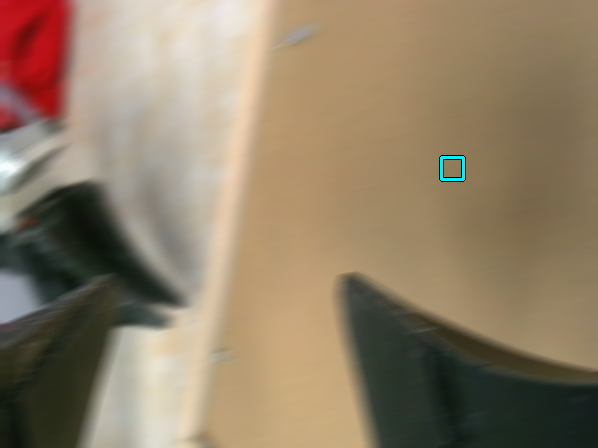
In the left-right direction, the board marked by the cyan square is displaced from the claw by 10.7 cm to the right.
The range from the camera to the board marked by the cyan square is 19.5 cm.
